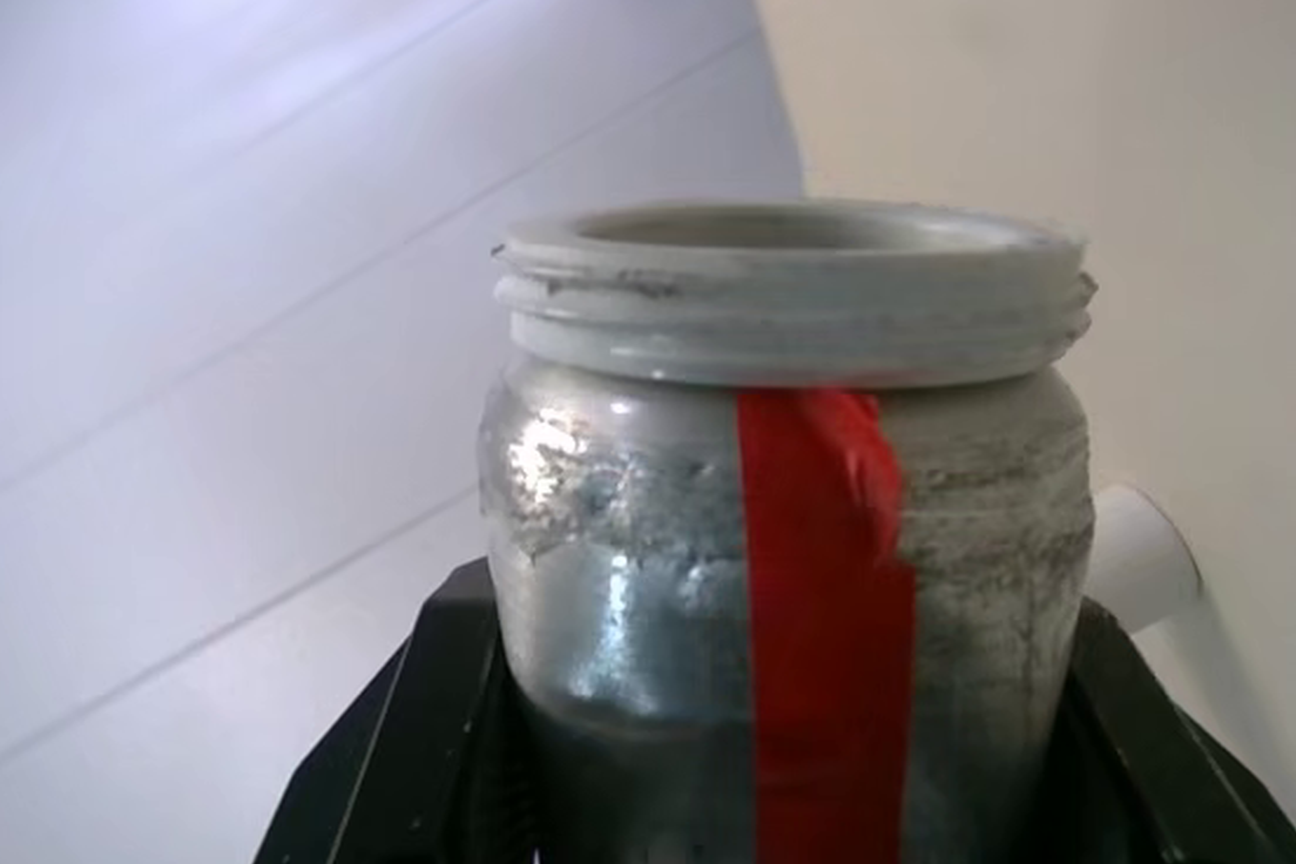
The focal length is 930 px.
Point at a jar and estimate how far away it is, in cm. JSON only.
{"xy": [663, 318], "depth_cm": 5.6}
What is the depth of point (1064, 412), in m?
0.06
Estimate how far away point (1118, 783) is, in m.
0.06
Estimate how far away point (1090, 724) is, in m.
0.07
